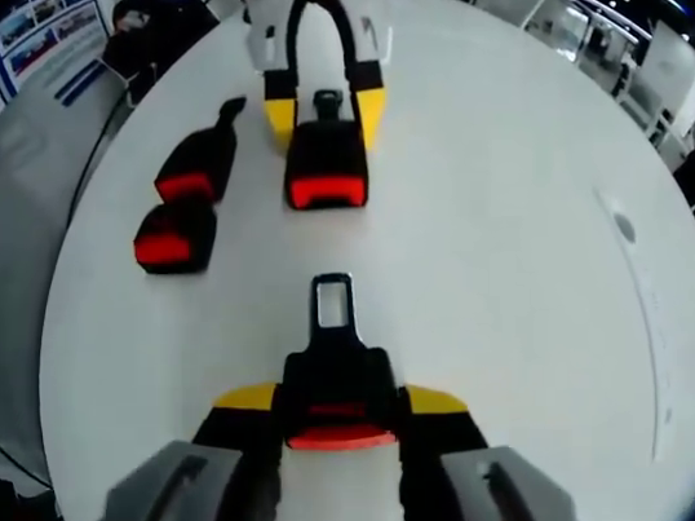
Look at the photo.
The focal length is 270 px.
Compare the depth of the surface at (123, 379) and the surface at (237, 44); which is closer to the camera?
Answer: surface at (123, 379)
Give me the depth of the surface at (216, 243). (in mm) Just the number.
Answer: 166
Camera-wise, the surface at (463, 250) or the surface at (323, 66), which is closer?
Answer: surface at (463, 250)
